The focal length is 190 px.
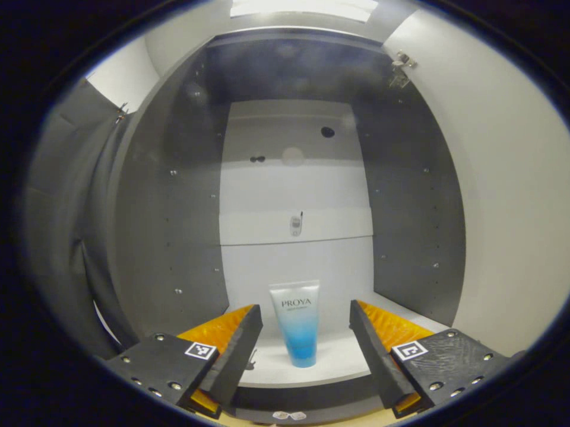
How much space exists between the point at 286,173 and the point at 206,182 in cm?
20.4

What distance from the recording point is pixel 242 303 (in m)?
0.422

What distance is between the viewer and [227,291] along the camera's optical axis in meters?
0.430

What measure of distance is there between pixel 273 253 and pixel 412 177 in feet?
1.170

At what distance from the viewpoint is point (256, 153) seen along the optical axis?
48.8cm

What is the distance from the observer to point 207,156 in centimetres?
37.2

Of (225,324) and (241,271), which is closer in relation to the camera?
(225,324)

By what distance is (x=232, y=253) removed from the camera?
44.4cm

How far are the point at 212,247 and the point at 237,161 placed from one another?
26.3 cm

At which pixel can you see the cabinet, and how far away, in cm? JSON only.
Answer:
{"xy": [418, 237], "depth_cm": 26.9}

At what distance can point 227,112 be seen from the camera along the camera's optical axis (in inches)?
18.91

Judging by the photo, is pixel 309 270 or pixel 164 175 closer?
pixel 164 175

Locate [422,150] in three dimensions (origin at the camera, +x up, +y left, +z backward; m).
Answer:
(0.124, -0.227, -0.241)

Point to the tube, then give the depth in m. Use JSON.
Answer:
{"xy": [296, 323], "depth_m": 0.178}

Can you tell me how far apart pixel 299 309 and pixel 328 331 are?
17.1 cm

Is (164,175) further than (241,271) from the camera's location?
No

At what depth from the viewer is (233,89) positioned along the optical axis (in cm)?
42.4

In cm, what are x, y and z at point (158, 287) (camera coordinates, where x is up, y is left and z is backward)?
(-9.6, 15.2, -17.1)

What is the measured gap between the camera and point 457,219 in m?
0.176
